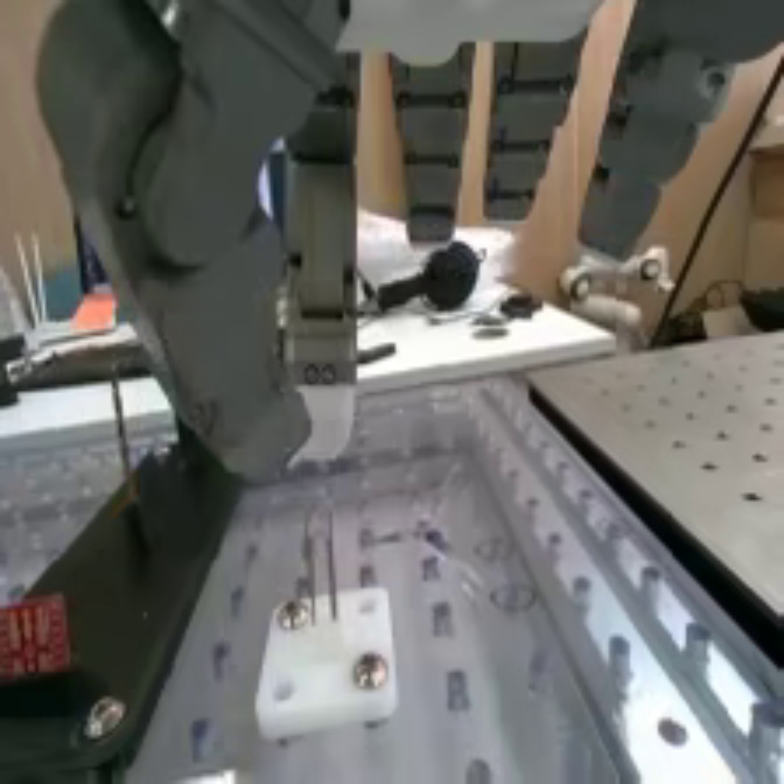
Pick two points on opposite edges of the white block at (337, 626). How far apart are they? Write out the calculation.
Actual span ~ 3.8 cm
Opposite edges: (271, 632), (389, 623)
Apparent span = sqrt((389 - 271)**2 + (632 - 623)**2) = 118 px
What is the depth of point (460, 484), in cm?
23.7
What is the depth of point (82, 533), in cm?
22.1
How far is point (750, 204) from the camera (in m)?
2.773
